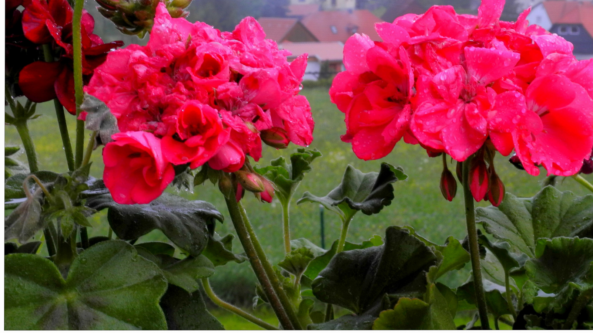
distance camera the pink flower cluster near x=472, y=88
About 330 millimeters.
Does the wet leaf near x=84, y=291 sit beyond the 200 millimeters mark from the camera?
Yes.
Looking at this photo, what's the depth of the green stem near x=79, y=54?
About 347 millimeters.
